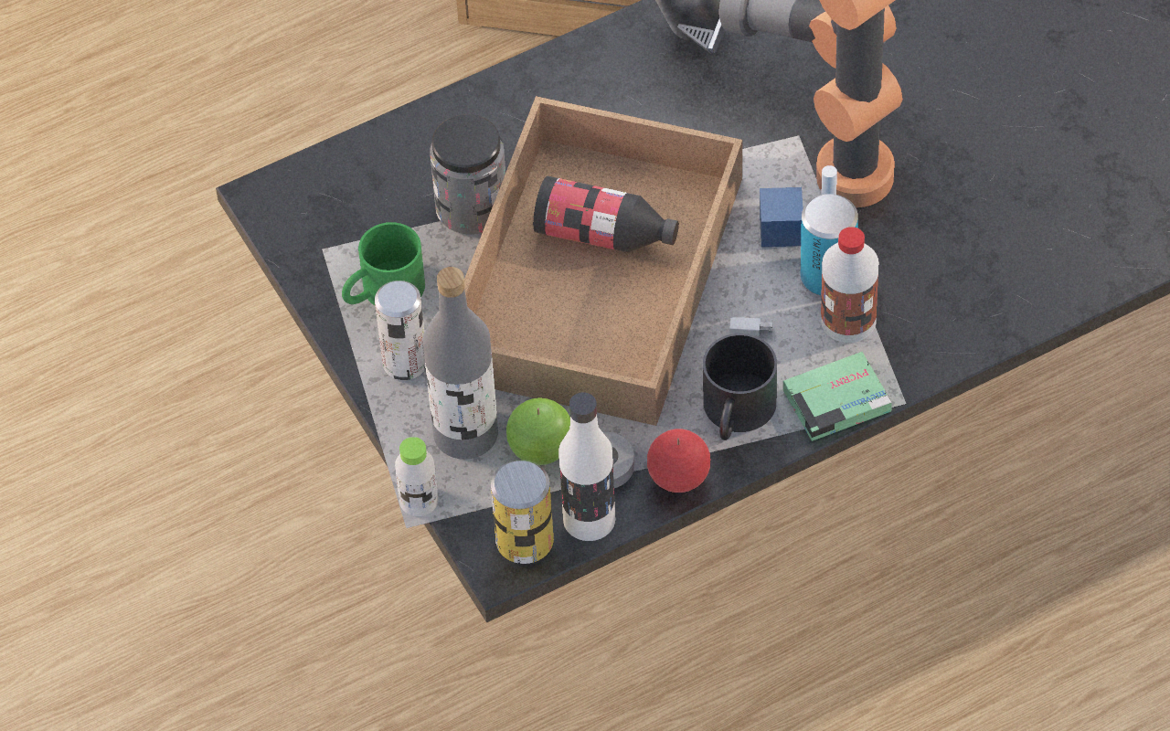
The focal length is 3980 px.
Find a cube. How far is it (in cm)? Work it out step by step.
Position in the image: (781, 217)
Edges: (781, 187), (781, 246)
Size in the image = 246 - 187 = 59 px
Physical size ~ 7.0 cm
Depth = focal length * physical size / size in the image = 3980 * 7.0 / 59 = 472.2 cm
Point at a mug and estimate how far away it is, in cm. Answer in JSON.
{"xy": [387, 260], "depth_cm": 477.7}
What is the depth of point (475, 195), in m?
4.74
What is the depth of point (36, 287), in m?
5.65
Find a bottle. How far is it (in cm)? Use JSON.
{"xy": [416, 478], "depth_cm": 450.6}
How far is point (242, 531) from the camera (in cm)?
539.3
